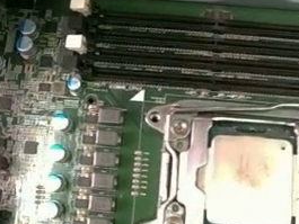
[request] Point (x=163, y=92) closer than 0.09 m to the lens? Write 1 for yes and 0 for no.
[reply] 0
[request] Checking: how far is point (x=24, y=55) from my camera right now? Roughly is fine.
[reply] 0.23 m
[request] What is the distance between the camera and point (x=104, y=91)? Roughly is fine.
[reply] 0.22 m
